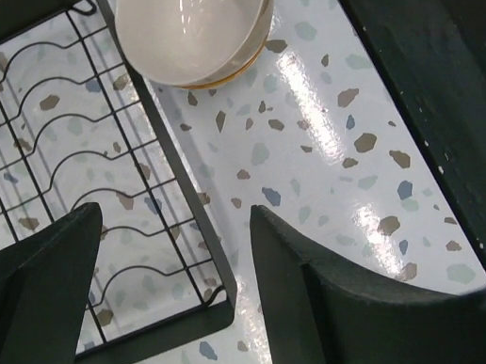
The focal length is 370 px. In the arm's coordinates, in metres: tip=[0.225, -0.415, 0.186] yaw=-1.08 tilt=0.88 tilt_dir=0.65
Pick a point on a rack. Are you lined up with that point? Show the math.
Rack: at (67, 128)
Spot straight below the gripper: (218, 186)
Gap right in the image ≈ -0.139 m
Gap up in the image ≈ 0.052 m
Image right, in the arm's axes = (cos(yaw), sin(yaw)) = (cos(-1.08), sin(-1.08)) = (0.471, -0.882)
Image up, in the arm's axes = (-sin(yaw), cos(yaw)) = (0.882, 0.471)
Move = gap right × image right + gap up × image up = -0.139 × (0.471, -0.882) + 0.052 × (0.882, 0.471) = (-0.020, 0.147) m
New position = tip + move = (0.225, -0.415) + (-0.020, 0.147) = (0.205, -0.268) m
Distance to move = √((-0.020)² + 0.147²) = 0.148 m
Lined up (within 0.02 m)? 0.148 ≥ 0.02, so no
